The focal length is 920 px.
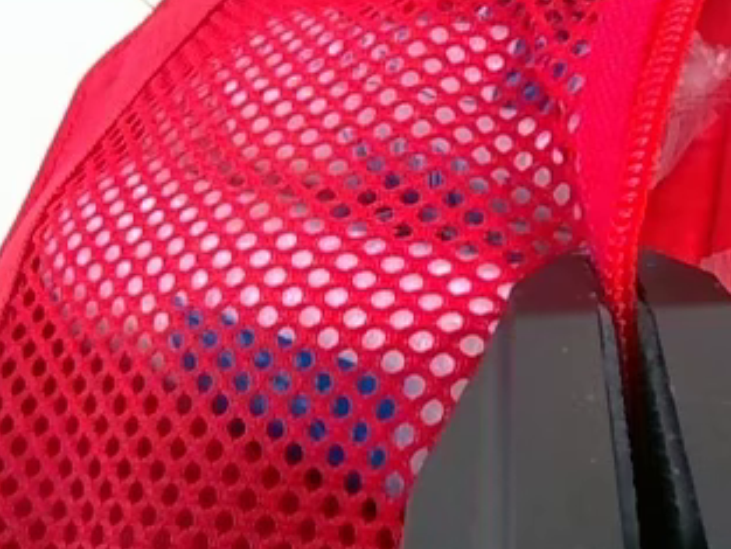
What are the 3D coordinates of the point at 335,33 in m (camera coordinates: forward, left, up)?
(0.138, 0.004, 0.036)

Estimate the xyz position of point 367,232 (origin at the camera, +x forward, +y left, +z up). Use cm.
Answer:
(11.4, -0.1, 0.5)

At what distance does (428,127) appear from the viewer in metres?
0.12

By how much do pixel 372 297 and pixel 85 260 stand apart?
0.149 feet

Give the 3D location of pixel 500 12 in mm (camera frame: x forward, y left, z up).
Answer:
(126, -19, 37)

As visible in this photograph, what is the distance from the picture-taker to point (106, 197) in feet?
0.45

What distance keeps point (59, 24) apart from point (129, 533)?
0.17 m

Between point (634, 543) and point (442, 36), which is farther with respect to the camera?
point (442, 36)

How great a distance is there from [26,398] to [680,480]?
0.09 meters

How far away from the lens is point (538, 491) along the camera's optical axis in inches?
2.46

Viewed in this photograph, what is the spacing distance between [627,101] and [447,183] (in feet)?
0.08

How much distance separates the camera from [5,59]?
0.24 m

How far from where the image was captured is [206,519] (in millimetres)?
107

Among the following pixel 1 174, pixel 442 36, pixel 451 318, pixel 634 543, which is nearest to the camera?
pixel 634 543

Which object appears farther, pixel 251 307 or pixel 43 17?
pixel 43 17

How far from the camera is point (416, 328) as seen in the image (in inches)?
4.10

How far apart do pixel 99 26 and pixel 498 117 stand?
0.481ft

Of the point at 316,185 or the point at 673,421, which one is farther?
the point at 316,185

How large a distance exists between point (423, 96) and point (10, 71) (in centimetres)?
15.1

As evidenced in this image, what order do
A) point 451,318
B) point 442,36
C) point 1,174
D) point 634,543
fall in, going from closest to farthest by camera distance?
point 634,543
point 451,318
point 442,36
point 1,174

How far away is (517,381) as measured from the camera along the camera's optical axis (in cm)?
7.0

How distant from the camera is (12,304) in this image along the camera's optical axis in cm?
13.5

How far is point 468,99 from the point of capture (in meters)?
0.12
